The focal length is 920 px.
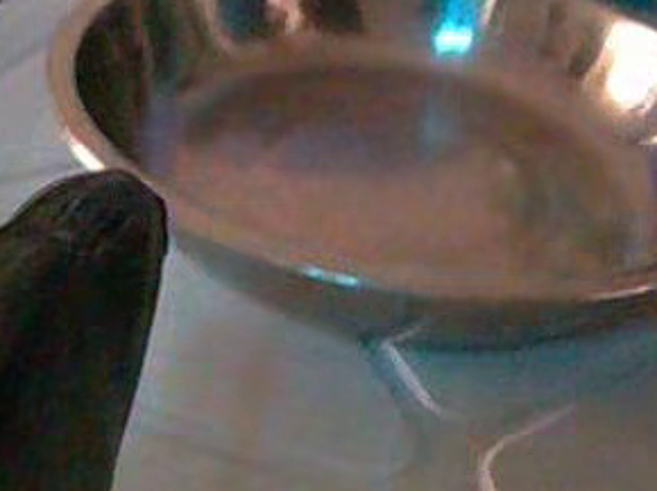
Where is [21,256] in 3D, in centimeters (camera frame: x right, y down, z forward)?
(-2.5, 0.1, 7.6)

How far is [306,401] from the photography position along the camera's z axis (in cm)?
15.1

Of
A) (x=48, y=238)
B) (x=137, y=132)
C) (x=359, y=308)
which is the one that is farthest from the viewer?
(x=137, y=132)

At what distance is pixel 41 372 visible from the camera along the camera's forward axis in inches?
2.77

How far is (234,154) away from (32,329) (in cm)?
13.7

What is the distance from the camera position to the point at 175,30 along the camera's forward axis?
0.707ft

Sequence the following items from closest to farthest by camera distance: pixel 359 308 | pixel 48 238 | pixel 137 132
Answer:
1. pixel 48 238
2. pixel 359 308
3. pixel 137 132

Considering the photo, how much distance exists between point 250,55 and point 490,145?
0.065 m

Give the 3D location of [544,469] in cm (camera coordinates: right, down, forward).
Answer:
(3.4, 3.5, 14.3)

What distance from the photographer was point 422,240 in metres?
0.190

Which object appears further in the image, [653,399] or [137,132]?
[137,132]

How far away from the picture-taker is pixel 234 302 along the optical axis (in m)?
0.167

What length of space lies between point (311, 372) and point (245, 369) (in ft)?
0.036

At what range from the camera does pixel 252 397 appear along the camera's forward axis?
150 mm

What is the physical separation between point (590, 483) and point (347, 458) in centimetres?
3.8

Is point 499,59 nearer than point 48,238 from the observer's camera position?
No

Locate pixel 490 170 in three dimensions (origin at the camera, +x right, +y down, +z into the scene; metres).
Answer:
(0.038, -0.018, 0.213)

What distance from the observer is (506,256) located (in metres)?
0.187

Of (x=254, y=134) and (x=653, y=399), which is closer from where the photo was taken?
(x=653, y=399)

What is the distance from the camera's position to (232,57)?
227 millimetres

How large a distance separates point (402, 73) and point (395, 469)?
0.418 ft

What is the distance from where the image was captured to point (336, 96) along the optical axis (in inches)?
9.03

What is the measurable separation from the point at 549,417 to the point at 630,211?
0.221ft
